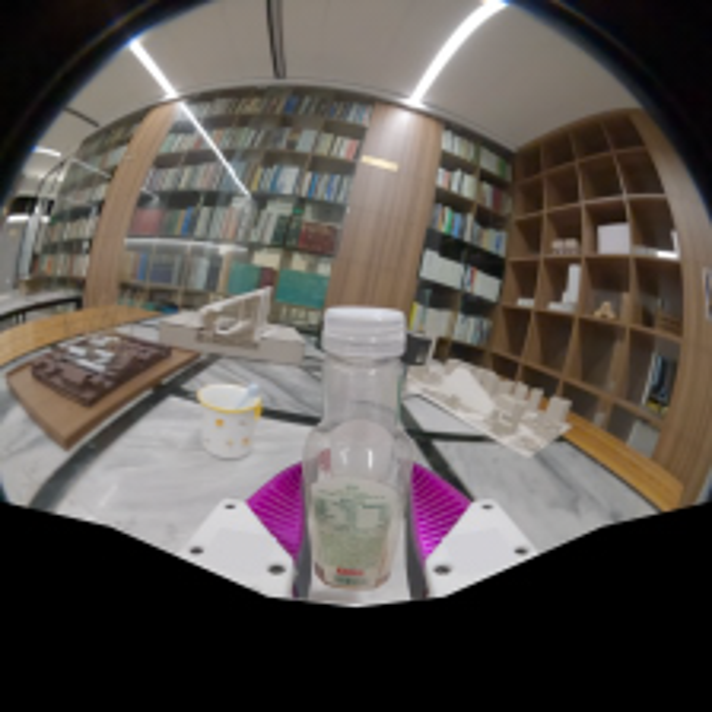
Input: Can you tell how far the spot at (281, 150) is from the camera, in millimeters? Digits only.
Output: 2001
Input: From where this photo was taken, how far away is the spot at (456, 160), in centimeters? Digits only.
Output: 224.4
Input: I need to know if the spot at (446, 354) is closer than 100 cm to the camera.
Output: Nope
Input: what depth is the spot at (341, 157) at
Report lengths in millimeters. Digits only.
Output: 2080
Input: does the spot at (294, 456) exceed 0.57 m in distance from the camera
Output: Nope
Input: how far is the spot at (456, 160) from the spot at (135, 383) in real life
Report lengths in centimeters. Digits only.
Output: 316.1
